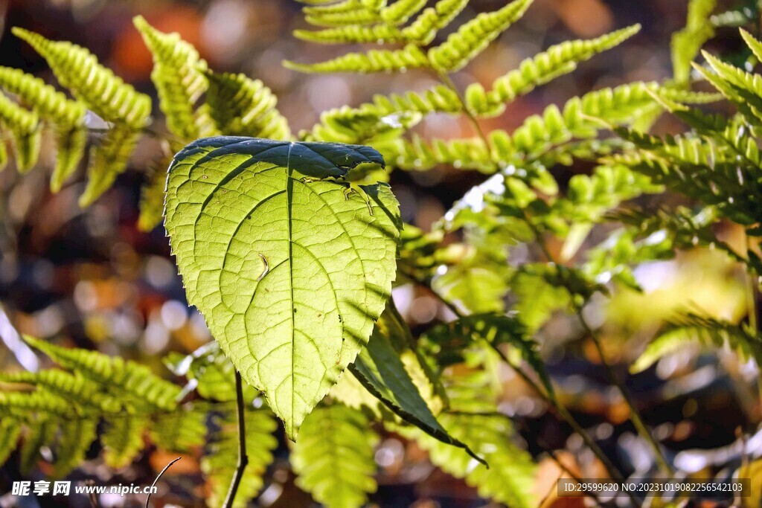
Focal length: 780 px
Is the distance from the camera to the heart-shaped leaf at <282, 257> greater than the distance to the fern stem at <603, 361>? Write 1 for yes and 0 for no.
0
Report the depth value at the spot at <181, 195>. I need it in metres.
0.209 metres
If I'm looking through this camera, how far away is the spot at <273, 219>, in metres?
0.211 metres
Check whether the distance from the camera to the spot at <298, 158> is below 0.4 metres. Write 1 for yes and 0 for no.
1
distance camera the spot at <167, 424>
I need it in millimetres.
337 millimetres
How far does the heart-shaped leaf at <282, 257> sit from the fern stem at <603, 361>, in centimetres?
17.3 centimetres
